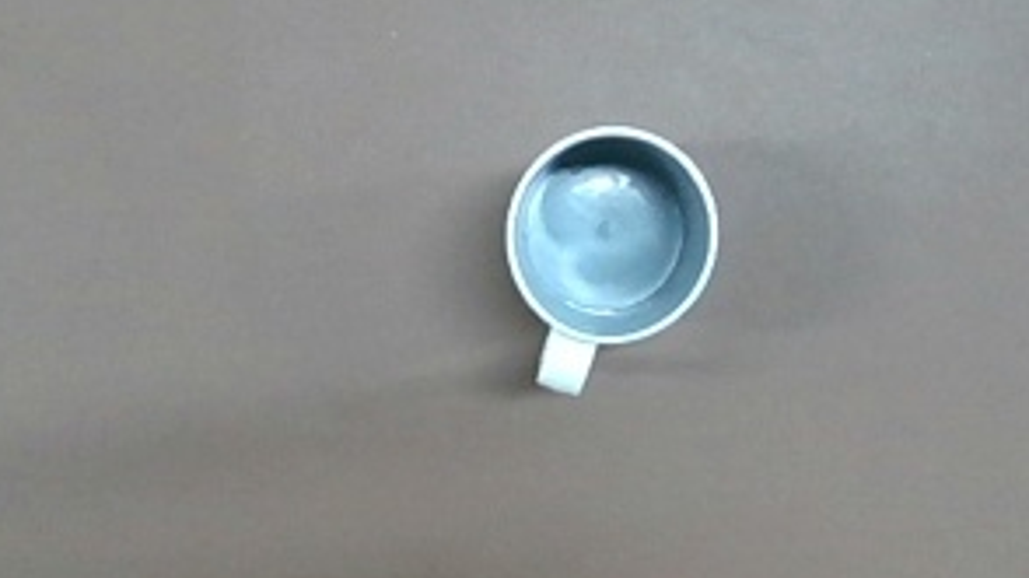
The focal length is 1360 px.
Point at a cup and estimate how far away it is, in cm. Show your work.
Pixel: (610, 222)
Edge pixels: (587, 130), (637, 337)
Size in pixels = sqrt((637 - 587)**2 + (337 - 130)**2) = 213 px
Physical size ~ 9.2 cm
Depth = focal length * physical size / size in pixels = 1360 * 9.2 / 213 = 58.7 cm
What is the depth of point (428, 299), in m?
0.62
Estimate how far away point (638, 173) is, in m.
0.60
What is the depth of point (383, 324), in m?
0.62
